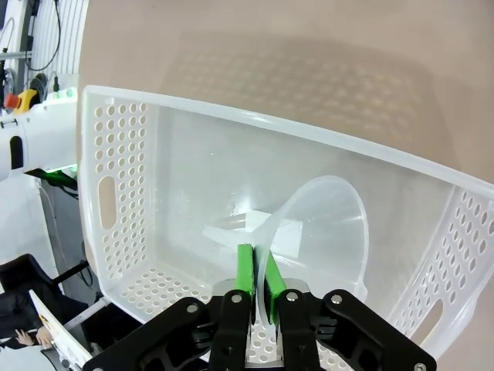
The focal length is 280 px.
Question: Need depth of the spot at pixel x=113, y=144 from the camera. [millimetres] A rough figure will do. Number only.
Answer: 219

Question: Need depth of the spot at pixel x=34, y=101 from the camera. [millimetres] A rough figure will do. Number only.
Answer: 545

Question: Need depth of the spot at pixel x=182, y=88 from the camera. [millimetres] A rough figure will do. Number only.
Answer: 229

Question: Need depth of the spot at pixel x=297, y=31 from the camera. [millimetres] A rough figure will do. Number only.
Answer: 175

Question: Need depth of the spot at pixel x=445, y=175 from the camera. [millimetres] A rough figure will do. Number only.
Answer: 105

